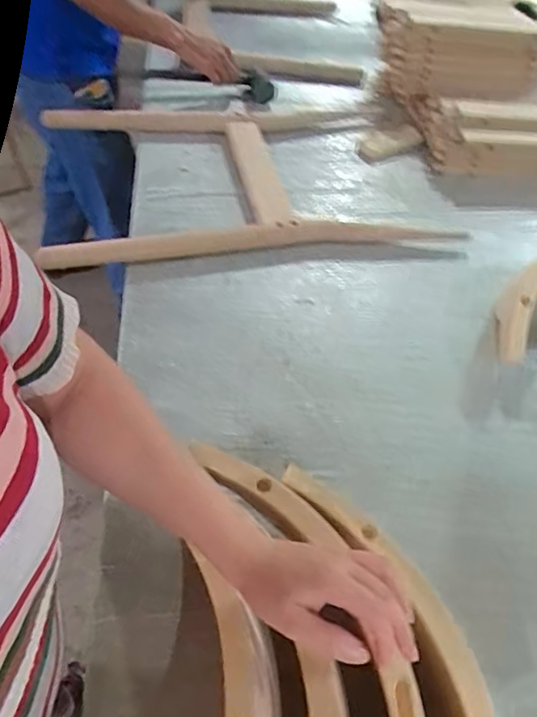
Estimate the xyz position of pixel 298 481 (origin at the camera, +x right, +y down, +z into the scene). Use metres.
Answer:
(0.030, 0.125, 0.559)

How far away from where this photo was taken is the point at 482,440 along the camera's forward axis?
691mm

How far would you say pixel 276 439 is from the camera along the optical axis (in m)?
0.665

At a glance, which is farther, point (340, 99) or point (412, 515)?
point (340, 99)

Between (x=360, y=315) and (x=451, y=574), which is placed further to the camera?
(x=360, y=315)

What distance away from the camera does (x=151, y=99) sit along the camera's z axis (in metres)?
1.091

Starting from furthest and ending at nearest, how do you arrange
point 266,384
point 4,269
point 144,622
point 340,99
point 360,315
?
1. point 340,99
2. point 360,315
3. point 266,384
4. point 144,622
5. point 4,269

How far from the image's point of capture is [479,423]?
0.705 m

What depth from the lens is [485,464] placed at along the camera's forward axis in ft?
2.204

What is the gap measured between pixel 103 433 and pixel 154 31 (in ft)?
2.696

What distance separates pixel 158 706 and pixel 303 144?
3.043 feet

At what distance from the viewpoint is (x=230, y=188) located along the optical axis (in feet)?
3.092

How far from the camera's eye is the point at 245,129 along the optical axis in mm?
1016

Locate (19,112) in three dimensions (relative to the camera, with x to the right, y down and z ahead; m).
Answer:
(-0.568, -0.561, 1.250)

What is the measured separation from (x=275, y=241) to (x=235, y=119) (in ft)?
1.032

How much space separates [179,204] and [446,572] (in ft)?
2.198

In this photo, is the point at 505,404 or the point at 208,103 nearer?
the point at 505,404

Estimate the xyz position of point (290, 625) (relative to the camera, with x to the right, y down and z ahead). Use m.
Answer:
(0.016, 0.190, 0.391)

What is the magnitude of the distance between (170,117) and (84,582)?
87.1cm

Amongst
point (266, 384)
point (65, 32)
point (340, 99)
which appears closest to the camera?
point (266, 384)

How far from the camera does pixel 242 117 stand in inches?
40.45

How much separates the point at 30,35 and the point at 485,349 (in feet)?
3.162

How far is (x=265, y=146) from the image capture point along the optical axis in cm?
102.2
